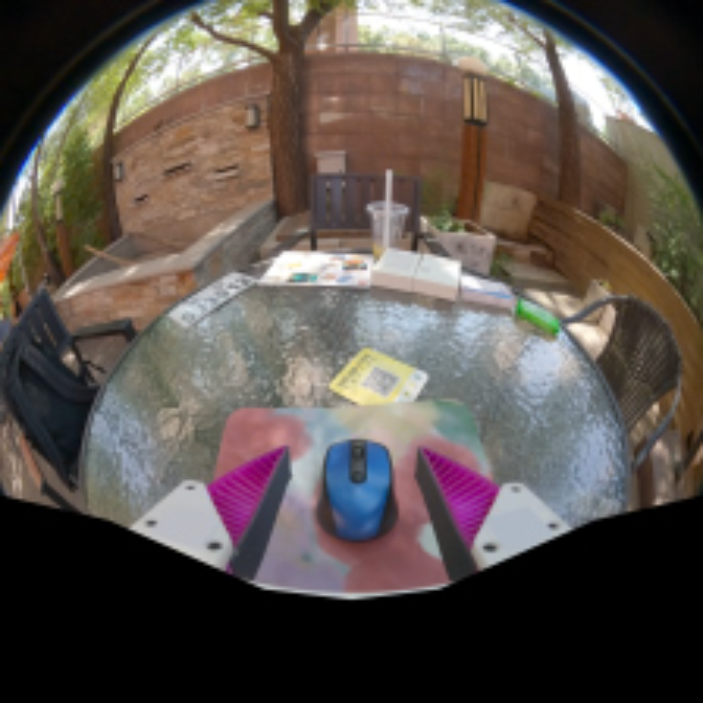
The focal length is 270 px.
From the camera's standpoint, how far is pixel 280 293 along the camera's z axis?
0.456 meters

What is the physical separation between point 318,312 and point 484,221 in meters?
3.370

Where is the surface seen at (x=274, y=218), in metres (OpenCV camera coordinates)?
(-0.858, -1.470, 2.714)

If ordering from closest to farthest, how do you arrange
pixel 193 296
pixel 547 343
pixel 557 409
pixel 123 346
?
1. pixel 557 409
2. pixel 547 343
3. pixel 193 296
4. pixel 123 346

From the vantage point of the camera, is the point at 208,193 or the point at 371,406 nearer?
the point at 371,406

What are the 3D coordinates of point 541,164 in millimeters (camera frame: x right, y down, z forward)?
(2554, -2507, 2296)

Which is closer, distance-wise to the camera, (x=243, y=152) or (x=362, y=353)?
(x=362, y=353)

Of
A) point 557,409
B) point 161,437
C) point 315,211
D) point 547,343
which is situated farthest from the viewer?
point 315,211

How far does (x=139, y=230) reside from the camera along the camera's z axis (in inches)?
108.05

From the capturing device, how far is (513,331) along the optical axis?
1.240 ft

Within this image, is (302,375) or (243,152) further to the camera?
(243,152)

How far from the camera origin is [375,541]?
0.576ft

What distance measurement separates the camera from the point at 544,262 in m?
2.553

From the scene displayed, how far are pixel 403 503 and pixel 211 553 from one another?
175mm

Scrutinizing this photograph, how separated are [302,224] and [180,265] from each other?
1.347 meters

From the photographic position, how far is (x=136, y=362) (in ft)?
1.075

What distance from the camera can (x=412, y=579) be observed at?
5.80 inches

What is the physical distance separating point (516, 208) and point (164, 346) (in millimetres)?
3802

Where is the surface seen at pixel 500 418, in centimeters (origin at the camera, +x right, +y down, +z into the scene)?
(16.1, 7.4, 26.0)

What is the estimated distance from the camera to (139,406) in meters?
0.268

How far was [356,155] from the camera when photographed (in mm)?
2580

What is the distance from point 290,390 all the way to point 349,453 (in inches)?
4.60

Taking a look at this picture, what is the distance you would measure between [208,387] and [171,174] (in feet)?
12.168
